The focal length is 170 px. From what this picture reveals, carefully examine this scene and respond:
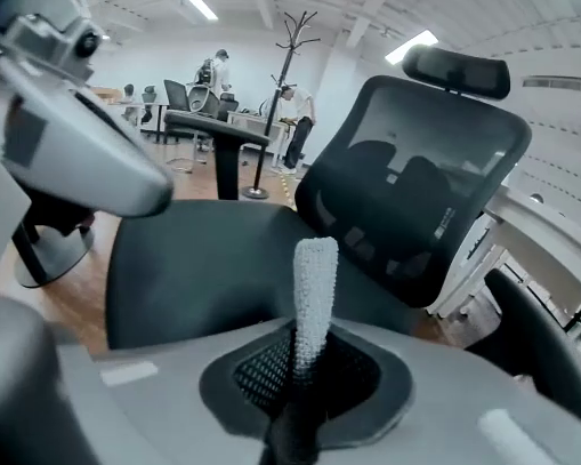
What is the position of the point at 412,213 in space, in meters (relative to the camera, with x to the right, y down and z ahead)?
(0.266, -0.043, 0.320)

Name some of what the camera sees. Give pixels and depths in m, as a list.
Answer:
- cloth (315, 280): 0.090 m
- seat (203, 250): 0.263 m

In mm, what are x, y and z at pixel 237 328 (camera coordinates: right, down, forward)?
(-61, 108, 181)

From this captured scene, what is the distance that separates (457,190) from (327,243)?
377 millimetres

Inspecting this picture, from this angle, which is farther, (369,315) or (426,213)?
(426,213)

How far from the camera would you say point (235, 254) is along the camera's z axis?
0.935 ft

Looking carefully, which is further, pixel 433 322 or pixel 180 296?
pixel 433 322

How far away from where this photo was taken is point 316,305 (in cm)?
8.4

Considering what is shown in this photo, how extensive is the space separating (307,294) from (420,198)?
1.216 feet

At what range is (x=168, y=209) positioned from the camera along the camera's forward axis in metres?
0.308

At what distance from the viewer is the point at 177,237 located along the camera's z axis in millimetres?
264

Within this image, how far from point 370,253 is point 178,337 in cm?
39.6

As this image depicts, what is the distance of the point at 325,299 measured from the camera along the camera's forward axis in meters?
0.086

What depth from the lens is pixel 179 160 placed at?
2.055 meters

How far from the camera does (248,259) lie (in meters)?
0.284

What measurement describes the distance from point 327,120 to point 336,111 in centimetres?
26.2

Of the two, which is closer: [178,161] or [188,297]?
[188,297]

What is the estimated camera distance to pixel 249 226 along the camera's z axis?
366mm
